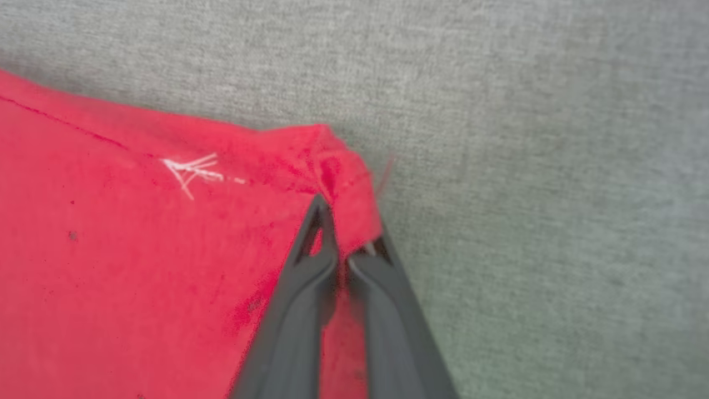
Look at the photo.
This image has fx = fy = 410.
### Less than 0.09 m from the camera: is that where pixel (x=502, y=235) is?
no

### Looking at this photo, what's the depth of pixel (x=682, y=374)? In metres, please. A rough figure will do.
roughly 0.11 m

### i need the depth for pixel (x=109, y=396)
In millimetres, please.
roughly 138 mm

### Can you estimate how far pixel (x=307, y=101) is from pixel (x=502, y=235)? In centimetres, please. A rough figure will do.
roughly 7 cm

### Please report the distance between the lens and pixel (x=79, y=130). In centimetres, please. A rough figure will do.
roughly 13 cm

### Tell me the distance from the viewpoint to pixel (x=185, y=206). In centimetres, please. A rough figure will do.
roughly 13 cm

